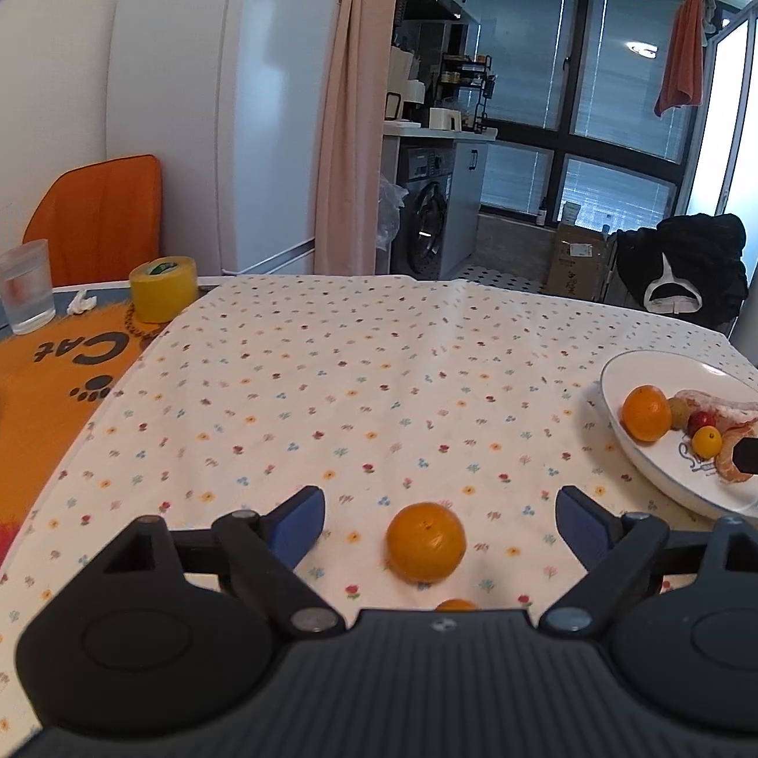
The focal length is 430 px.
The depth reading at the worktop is 345 mm.
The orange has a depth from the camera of 192 mm.
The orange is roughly 39 mm across.
